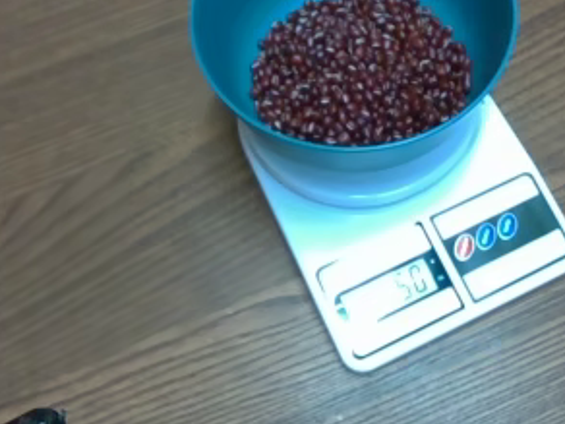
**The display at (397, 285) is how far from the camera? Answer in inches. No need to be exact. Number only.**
14

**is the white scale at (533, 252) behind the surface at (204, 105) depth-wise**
No

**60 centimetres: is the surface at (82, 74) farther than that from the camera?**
No

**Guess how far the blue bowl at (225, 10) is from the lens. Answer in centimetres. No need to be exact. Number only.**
36

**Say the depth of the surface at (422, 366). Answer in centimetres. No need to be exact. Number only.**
35

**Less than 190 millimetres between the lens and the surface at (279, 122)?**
No

